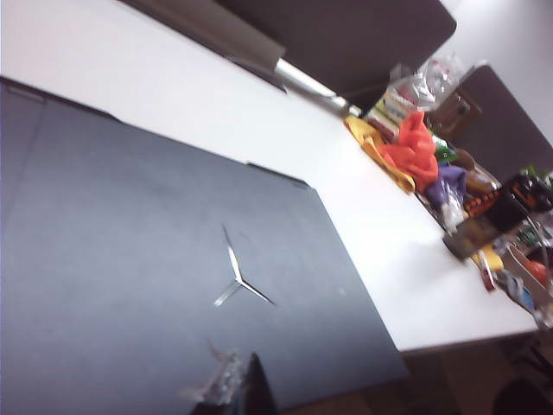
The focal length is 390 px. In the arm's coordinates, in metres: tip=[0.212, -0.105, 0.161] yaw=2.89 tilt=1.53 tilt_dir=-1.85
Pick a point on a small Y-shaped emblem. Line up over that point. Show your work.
Small Y-shaped emblem: pixel (238, 276)
Spot straight below the gripper: below the picture
Error right in the picture ~ 0.053 m
Error up in the picture ~ 0.168 m
Picture right, in the arm's axes = (cos(yaw), sin(yaw)) = (cos(2.89), sin(2.89)) = (-0.969, 0.249)
Picture up, in the arm's axes = (-sin(yaw), cos(yaw)) = (-0.249, -0.969)
Move = error right * picture right + error up * picture up = 0.053 * (-0.969, 0.249) + 0.168 * (-0.249, -0.969) = (-0.093, -0.150) m
Target = tip + move = (0.212, -0.105) + (-0.093, -0.150) = (0.119, -0.255) m
Distance to move = sqrt((-0.093)**2 + (-0.150)**2) = 0.176 m
Already lined up (within 0.02 m)? 0.176 >= 0.02, so no
